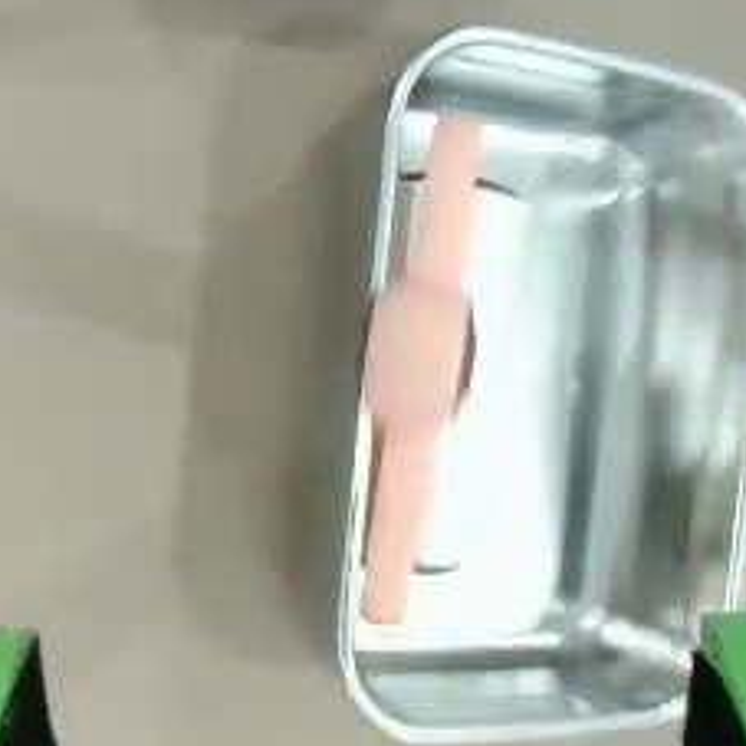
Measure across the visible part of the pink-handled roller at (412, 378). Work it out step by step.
Actual span ~ 12.8 cm
Endpoints: (380, 623), (448, 115)
Apparent span = sqrt((448 - 380)**2 + (623 - 115)**2) = 513 px
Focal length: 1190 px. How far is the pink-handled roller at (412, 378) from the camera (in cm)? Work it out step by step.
Distance = focal length * actual span / apparent span = 1190 * 12.8 / 513 = 29.7 cm
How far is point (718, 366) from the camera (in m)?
0.35
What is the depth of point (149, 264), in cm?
32.0
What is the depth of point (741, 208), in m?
0.34
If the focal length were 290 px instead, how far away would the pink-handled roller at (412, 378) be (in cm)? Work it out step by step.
Distance = focal length * actual span / apparent span = 290 * 12.8 / 513 = 7.2 cm
